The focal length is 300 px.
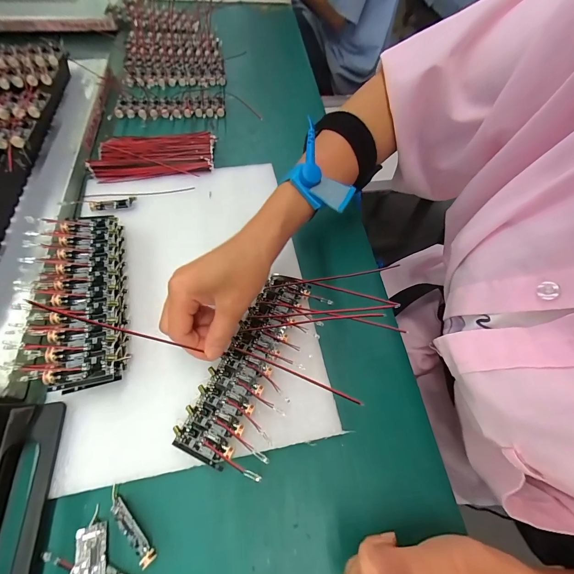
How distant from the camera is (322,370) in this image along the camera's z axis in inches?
9.64

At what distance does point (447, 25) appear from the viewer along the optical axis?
8.80 inches

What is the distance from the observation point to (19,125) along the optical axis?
0.328 m

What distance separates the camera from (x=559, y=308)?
18.1 centimetres

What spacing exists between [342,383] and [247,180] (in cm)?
26.0

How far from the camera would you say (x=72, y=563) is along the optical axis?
7.46 inches

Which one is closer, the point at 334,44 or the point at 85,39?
the point at 85,39

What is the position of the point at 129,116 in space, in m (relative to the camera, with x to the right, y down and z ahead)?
(-0.224, -0.243, 0.430)

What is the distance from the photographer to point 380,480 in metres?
0.221

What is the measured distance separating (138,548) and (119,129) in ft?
1.542

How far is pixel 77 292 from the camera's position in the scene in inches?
9.87

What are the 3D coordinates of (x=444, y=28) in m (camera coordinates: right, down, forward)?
(0.118, -0.193, 0.225)

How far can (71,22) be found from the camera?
564 mm

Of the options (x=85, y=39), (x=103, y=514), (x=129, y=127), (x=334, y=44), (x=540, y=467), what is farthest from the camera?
(x=334, y=44)

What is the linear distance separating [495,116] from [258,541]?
1.103 ft

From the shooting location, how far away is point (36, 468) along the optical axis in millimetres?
206

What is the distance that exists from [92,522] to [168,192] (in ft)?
0.997

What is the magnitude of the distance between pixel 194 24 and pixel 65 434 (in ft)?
2.406

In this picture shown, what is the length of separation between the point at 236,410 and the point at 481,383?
0.170 m

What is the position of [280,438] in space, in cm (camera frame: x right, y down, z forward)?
(-0.5, 11.3, 22.5)

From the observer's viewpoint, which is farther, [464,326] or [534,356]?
[464,326]

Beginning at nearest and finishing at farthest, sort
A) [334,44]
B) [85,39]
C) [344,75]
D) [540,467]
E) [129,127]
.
[540,467] < [129,127] < [85,39] < [334,44] < [344,75]

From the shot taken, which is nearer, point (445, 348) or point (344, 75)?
point (445, 348)
